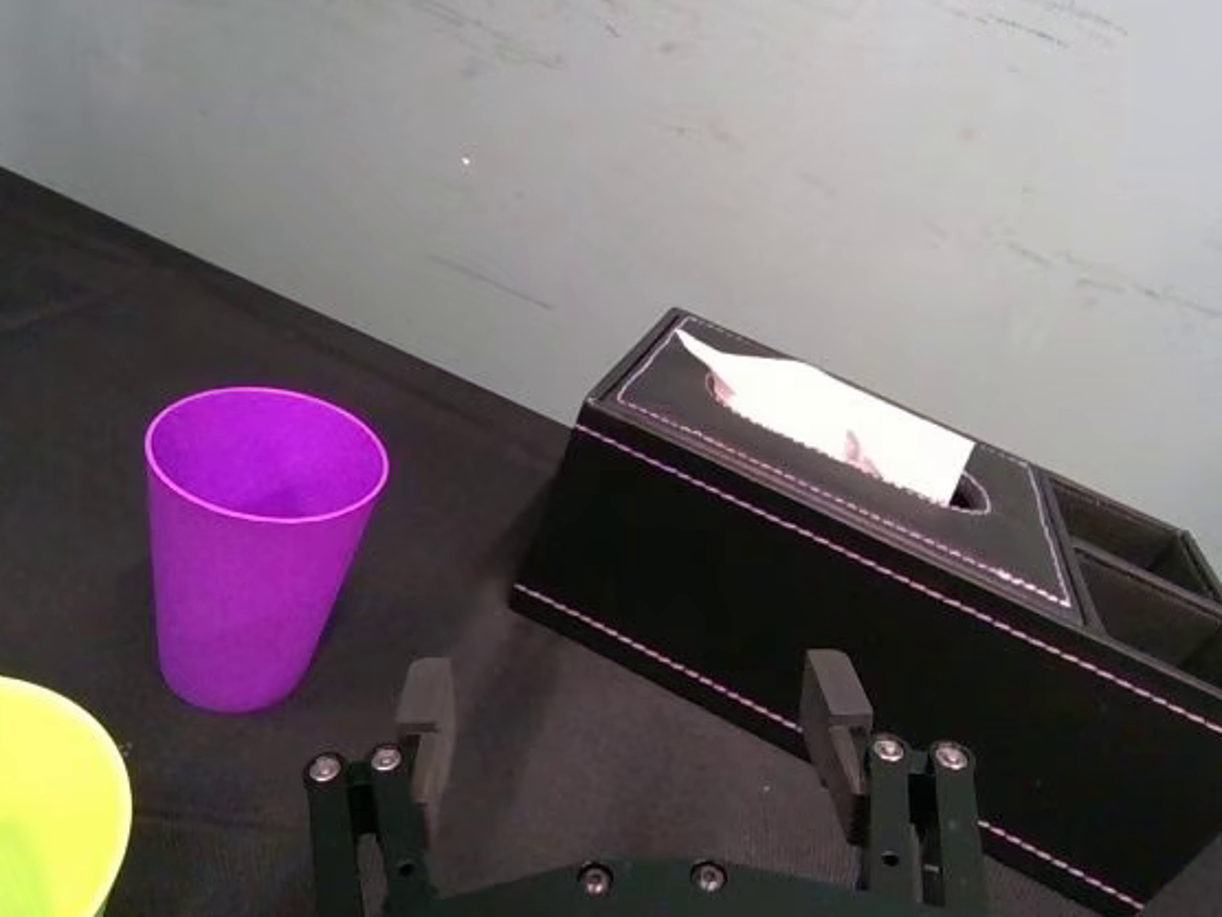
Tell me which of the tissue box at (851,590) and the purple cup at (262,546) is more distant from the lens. the tissue box
